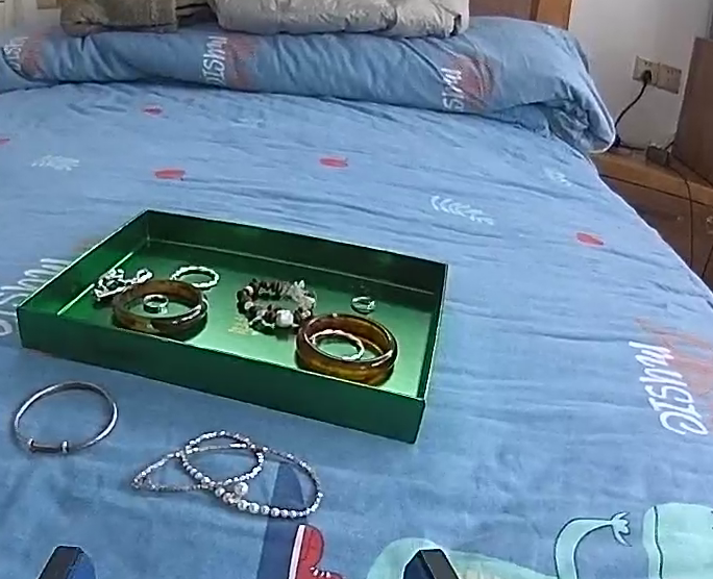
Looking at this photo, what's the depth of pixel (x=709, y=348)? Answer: About 61.8 centimetres from the camera.
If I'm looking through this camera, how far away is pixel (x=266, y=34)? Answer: The depth is 142.7 centimetres.
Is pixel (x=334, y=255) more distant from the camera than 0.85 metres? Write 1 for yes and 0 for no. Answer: 0
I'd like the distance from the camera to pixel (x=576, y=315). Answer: Roughly 62.2 centimetres from the viewpoint.
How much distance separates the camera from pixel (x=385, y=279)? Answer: About 60.1 centimetres.
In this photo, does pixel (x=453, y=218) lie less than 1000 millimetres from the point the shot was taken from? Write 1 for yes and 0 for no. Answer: 1
